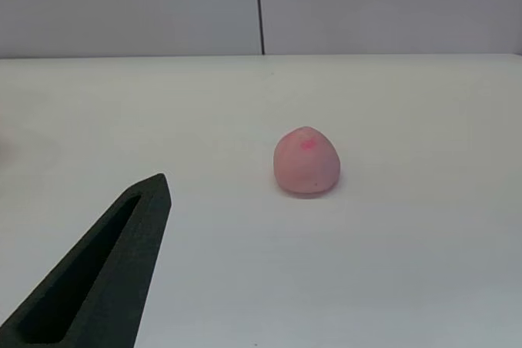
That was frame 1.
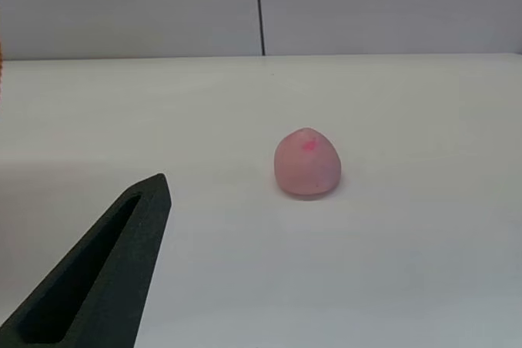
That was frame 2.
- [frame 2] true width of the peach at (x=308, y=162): 5.6 cm
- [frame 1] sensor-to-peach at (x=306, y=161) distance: 40.4 cm
